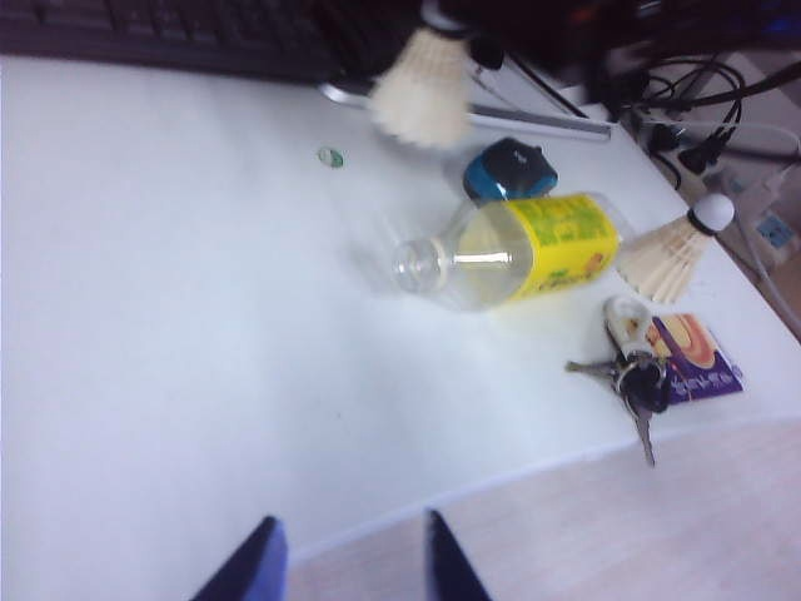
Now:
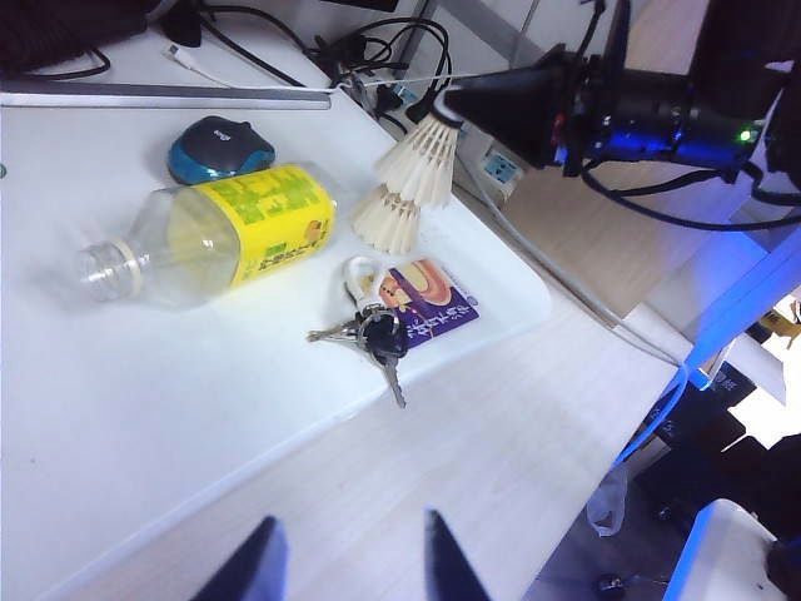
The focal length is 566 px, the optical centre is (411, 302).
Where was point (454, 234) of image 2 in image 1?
[723, 294]
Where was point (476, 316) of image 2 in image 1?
[739, 389]
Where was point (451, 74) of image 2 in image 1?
[738, 123]
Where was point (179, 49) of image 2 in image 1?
[483, 71]
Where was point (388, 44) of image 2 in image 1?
[672, 84]
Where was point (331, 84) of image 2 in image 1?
[610, 118]
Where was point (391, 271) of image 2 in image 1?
[653, 319]
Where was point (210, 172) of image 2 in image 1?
[501, 189]
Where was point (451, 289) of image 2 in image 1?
[715, 353]
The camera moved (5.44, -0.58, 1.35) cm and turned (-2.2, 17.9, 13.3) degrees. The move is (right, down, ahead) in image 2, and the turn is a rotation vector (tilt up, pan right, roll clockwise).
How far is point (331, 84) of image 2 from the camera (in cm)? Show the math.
In image 1: (610, 118)
Lens distortion: small
With the camera's turn undone = (610, 118) rotated by (2.2, -17.9, -13.3) degrees = (381, 83)
Parallax in x = 381 − 331 = 50 px
Pixels from centre = 381 − 411 = -30 px
Depth = (focal length × move right − pixels from centre × move ahead) ÷ parallax = (566 × 5.44 − (-30) × 1.35) ÷ 50 = (3079.04 − (-40.5)) ÷ 50 = 3119.54 ÷ 50 = 62.4 cm
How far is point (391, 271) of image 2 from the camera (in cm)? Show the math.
In image 1: (653, 319)
Lens distortion: small
With the camera's turn undone = (653, 319) rotated by (2.2, -17.9, -13.3) degrees = (460, 264)
Parallax in x = 460 − 391 = 69 px
Pixels from centre = 460 − 411 = 49 px
Depth = (focal length × move right − pixels from centre × move ahead) ÷ parallax = (566 × 5.44 − 49 × 1.35) ÷ 69 = (3079.04 − 66.15) ÷ 69 = 3012.89 ÷ 69 = 43.7 cm
